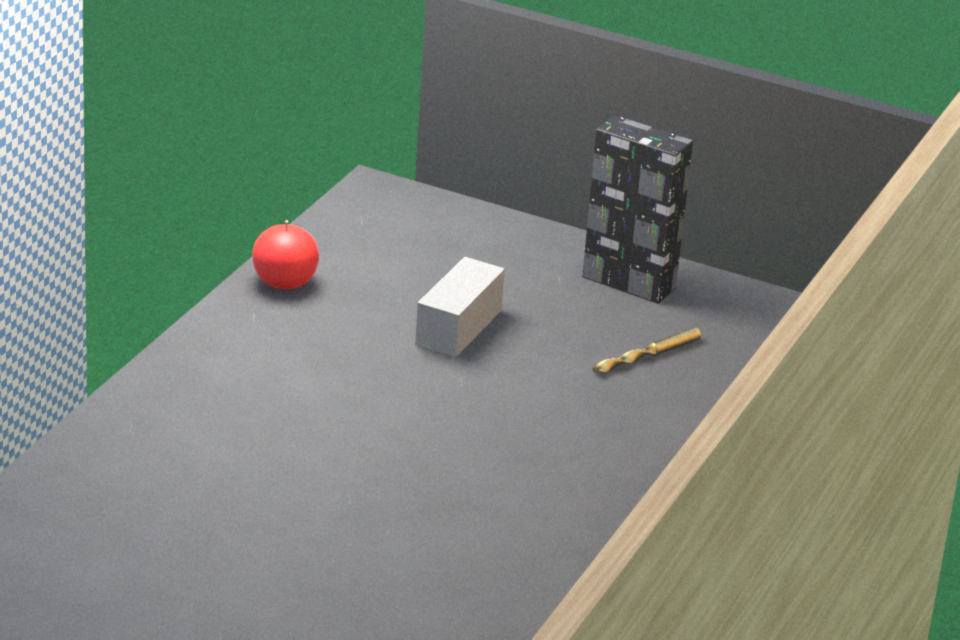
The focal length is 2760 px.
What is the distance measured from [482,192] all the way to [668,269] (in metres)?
0.422

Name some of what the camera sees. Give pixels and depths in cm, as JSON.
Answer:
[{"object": "block", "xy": [459, 306], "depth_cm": 260.7}]

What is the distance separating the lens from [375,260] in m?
2.765

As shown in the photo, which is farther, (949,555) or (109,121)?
(109,121)

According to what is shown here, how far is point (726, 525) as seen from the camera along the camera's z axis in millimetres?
1973

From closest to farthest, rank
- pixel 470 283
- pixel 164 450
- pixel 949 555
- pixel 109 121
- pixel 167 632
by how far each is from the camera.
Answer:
pixel 167 632, pixel 164 450, pixel 470 283, pixel 949 555, pixel 109 121

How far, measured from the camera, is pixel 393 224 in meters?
2.830

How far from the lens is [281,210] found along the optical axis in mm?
4736

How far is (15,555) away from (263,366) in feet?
1.200

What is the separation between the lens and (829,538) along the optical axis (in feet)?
7.576

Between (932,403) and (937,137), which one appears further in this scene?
(932,403)

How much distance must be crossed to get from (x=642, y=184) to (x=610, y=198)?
0.138ft

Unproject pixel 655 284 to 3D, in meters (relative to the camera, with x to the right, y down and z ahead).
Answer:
(0.173, -0.035, 2.718)

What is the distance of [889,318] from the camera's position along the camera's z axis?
228.3 centimetres

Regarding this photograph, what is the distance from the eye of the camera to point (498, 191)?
3.078 m

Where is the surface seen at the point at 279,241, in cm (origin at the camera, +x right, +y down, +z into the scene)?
(-19.4, -7.6, 267.3)

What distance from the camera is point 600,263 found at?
8.998 feet

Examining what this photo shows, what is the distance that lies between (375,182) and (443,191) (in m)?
0.073
